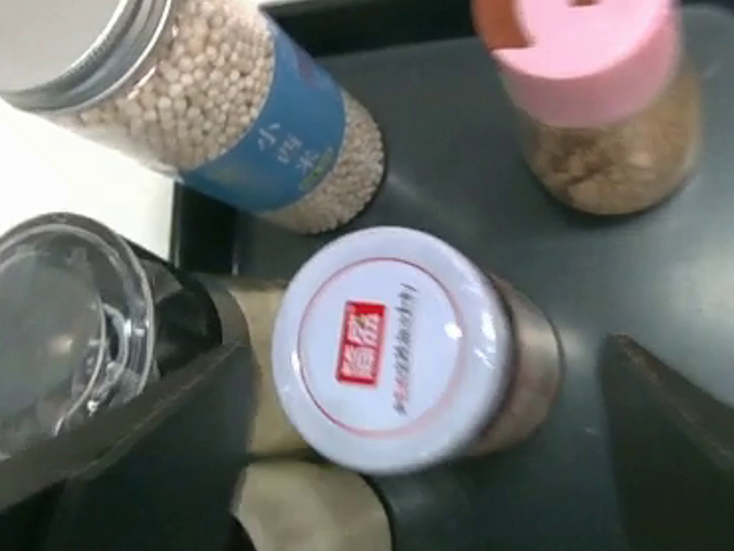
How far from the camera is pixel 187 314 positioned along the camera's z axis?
0.661 ft

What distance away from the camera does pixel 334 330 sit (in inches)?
7.90

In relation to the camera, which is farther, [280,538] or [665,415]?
[280,538]

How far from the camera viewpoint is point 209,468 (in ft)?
0.40

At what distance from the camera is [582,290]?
0.27 metres

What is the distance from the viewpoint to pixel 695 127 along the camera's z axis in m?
0.24

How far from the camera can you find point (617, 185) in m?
0.24

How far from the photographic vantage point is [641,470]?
0.363 feet

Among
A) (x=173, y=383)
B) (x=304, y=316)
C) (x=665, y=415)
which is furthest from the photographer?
(x=304, y=316)

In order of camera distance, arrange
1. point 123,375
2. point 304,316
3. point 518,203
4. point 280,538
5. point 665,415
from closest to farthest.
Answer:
1. point 665,415
2. point 123,375
3. point 304,316
4. point 280,538
5. point 518,203

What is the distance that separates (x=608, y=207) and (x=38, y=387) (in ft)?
0.59

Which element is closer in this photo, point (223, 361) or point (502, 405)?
point (223, 361)

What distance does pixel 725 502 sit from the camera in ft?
0.25

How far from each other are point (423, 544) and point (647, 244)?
133 mm

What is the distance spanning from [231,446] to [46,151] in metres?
0.29

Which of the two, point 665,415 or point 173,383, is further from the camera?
point 173,383

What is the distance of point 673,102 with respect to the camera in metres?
0.21

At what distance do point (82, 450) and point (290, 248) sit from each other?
8.93 inches

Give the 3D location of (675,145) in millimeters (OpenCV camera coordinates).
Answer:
(96, -41, 234)

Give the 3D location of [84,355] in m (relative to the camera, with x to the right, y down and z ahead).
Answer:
(-0.063, 0.018, 0.184)

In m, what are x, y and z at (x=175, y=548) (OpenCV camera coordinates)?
(-0.025, 0.036, 0.108)

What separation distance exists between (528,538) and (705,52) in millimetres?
183

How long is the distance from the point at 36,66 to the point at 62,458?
120 millimetres
